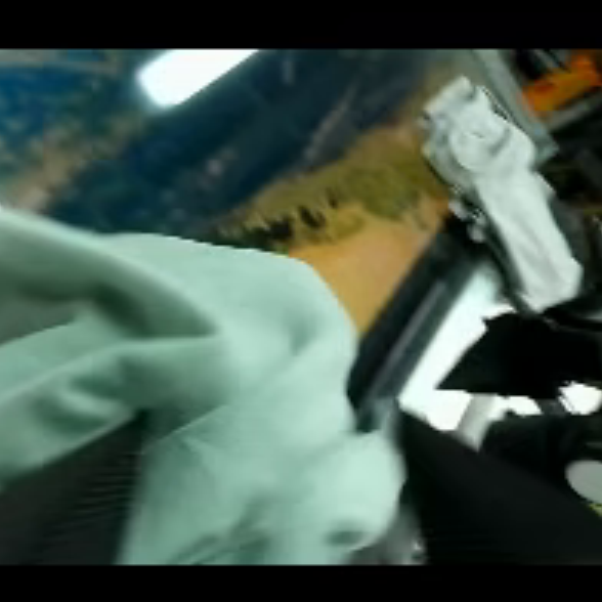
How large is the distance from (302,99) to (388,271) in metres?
0.20

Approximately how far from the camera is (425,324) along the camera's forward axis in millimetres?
797

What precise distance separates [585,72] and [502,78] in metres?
1.44

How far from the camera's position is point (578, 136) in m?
1.71

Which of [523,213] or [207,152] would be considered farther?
[523,213]

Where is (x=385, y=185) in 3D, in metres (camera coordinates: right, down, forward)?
(0.092, -0.126, 0.819)

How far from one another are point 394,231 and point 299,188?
0.442 ft

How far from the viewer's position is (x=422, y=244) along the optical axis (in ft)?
2.74

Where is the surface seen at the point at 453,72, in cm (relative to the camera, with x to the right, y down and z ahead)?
(19.7, -29.7, 97.6)

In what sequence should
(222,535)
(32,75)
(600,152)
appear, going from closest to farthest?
(222,535) < (32,75) < (600,152)

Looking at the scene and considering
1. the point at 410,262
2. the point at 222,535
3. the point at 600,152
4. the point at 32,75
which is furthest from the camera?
the point at 600,152

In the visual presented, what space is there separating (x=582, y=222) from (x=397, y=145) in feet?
1.30

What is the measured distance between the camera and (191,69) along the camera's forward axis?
0.68 metres

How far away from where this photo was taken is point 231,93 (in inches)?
27.70

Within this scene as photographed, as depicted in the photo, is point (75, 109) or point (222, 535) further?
point (75, 109)

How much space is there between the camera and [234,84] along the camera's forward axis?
2.330ft

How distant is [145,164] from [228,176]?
3.37 inches

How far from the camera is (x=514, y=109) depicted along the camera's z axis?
1054 mm

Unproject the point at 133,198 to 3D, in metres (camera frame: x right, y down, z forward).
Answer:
(-0.136, -0.084, 0.598)

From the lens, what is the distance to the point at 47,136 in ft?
1.84

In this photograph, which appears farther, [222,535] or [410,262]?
[410,262]

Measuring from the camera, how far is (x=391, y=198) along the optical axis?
2.686 ft

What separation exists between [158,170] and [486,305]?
1.447 feet
